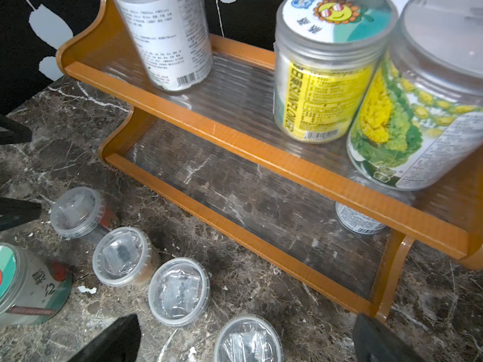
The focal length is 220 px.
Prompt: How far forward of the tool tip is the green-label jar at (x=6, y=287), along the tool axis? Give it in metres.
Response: 0.117 metres

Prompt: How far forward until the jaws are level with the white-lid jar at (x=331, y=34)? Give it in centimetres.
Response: 11.6 centimetres

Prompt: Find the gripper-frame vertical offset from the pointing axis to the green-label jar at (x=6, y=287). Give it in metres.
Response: down by 0.107 metres

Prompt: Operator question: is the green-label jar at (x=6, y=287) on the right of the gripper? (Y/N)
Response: N

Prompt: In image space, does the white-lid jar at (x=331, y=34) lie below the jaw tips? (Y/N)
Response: N

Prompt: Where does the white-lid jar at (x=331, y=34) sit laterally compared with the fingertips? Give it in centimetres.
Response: right by 5.7 centimetres

